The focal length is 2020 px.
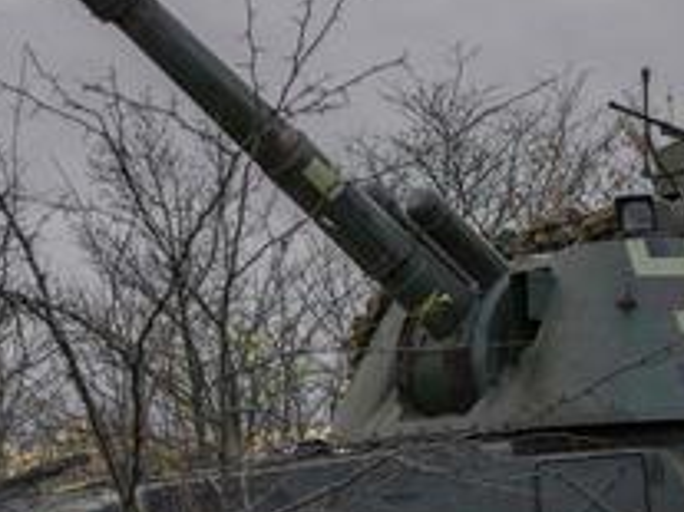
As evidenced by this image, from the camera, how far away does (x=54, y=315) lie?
446 cm

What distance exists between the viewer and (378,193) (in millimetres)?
10230

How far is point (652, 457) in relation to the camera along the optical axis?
972cm

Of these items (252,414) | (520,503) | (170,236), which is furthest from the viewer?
(520,503)

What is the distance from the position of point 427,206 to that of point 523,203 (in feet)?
41.0

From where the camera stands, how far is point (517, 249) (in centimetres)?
1164

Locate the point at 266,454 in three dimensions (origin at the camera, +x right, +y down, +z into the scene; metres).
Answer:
(-0.29, 0.75, 7.69)

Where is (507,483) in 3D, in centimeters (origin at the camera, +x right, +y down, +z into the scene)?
(77, 107, 943)

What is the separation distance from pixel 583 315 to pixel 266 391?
172 inches

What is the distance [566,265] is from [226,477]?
5.85 meters

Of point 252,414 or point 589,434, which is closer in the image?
point 252,414

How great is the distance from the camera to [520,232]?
11711 mm

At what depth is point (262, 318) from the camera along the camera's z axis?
5.61 meters

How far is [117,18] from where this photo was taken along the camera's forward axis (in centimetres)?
865

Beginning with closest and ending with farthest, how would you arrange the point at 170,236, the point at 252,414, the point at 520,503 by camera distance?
the point at 170,236 → the point at 252,414 → the point at 520,503

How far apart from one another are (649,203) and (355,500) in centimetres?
271

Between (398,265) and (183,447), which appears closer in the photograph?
(183,447)

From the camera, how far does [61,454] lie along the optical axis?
11039 mm

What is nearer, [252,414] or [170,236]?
[170,236]

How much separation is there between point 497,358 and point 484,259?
52cm

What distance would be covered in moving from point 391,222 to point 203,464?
5.03 meters

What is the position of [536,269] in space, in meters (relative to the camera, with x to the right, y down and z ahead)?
(1.01, 0.07, 10.39)

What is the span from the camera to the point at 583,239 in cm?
1100
